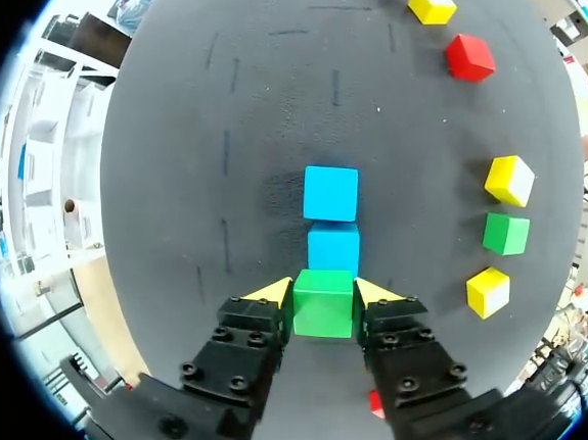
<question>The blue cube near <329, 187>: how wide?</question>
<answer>1.2 inches</answer>
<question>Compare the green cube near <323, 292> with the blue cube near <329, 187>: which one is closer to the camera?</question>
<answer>the green cube</answer>
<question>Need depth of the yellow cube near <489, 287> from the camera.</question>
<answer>4.8 inches</answer>
